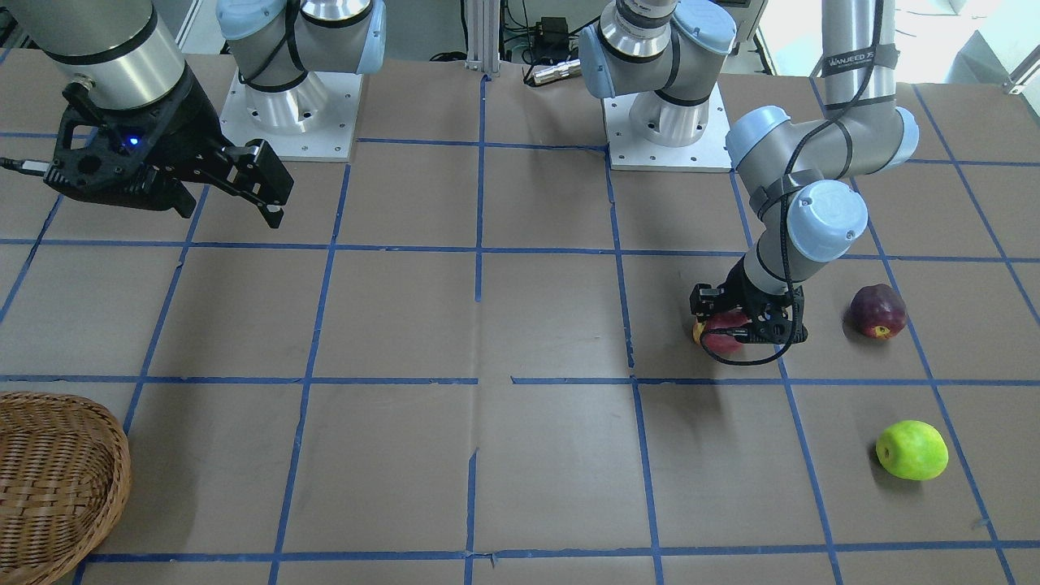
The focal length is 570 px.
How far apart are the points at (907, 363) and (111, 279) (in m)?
1.27
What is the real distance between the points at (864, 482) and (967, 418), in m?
0.21
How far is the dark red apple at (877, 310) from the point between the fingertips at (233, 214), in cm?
89.7
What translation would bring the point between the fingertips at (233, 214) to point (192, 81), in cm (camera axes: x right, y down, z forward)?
3.9, -8.2, -13.7
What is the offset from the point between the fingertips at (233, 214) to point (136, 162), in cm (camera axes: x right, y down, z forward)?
2.2, -1.0, -17.6
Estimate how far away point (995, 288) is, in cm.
98.3
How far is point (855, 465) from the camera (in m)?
0.82
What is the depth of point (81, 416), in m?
0.74
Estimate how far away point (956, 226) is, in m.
1.04
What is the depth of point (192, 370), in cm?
83.7
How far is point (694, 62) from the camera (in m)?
0.95
